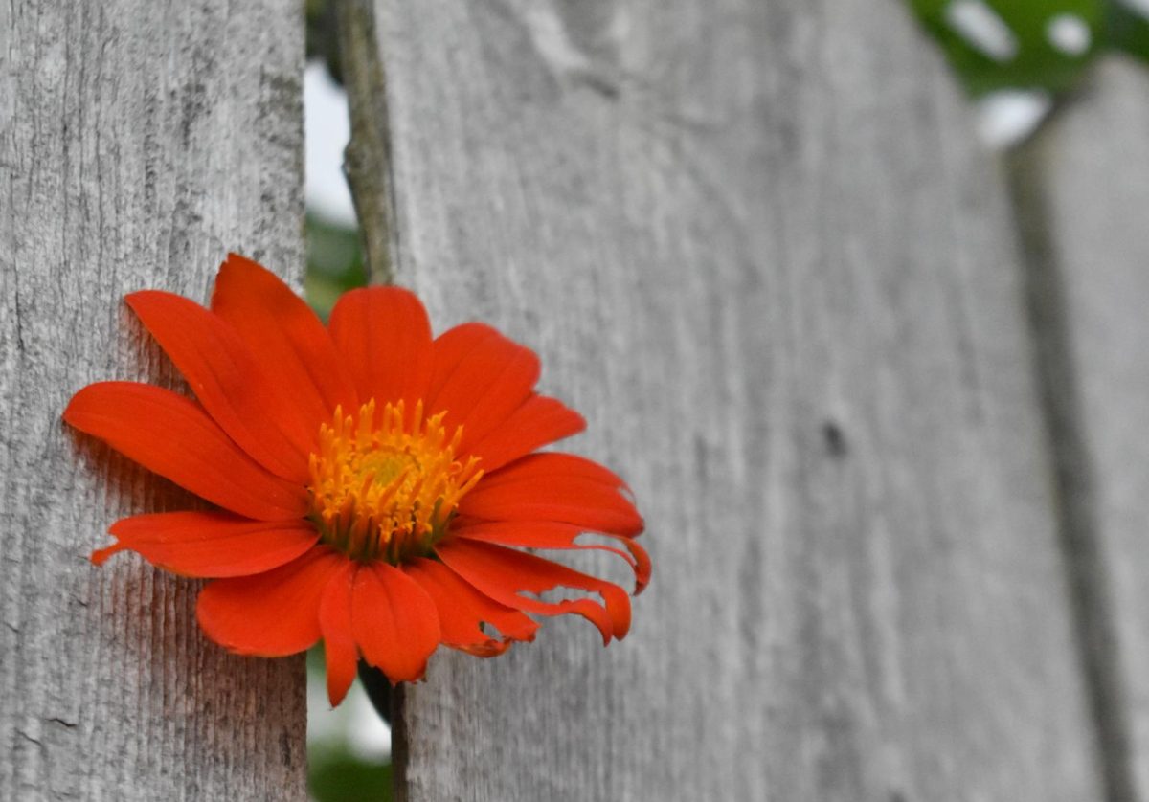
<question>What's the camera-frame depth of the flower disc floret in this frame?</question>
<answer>24.1 cm</answer>
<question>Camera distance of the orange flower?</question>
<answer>24.3 cm</answer>
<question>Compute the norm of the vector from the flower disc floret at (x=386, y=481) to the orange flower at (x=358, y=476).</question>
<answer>0.4 cm</answer>
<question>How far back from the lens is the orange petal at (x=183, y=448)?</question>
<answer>23.5 cm</answer>
